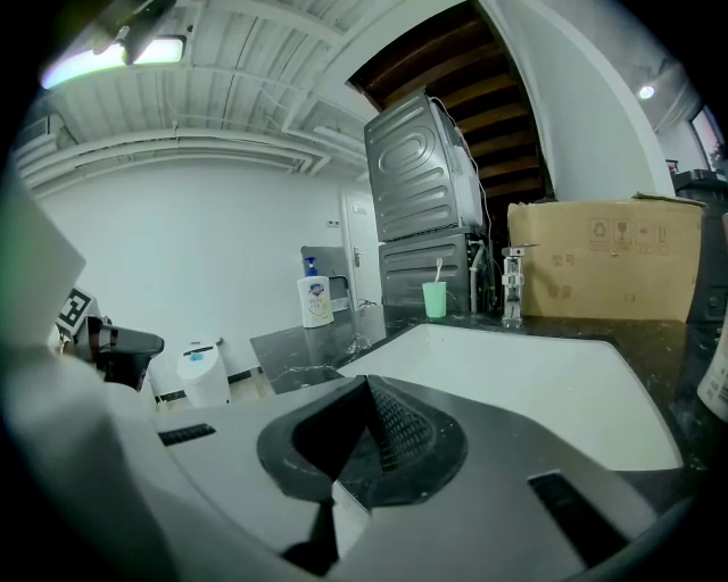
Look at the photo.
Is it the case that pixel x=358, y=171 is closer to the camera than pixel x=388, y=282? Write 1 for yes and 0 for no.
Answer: 0
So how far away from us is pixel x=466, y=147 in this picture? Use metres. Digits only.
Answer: 0.80
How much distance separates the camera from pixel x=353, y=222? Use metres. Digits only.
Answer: 2.71
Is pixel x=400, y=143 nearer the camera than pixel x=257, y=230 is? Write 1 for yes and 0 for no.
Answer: 1
